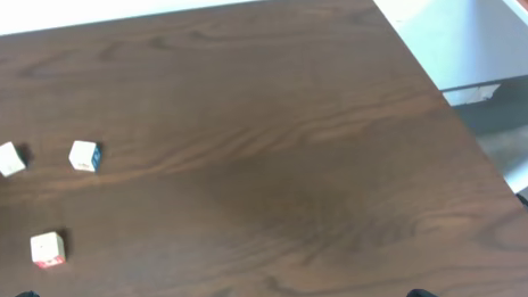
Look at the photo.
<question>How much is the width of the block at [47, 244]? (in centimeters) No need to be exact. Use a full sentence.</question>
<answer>Edge to edge, the block at [47, 244] spans 3 cm.</answer>
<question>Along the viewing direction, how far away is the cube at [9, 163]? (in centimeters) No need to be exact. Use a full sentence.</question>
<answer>Seen from the camera, the cube at [9, 163] lies at a depth of 50 cm.</answer>
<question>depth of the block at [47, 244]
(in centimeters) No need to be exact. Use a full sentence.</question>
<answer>From where the picture was taken, the block at [47, 244] is about 44 cm away.</answer>
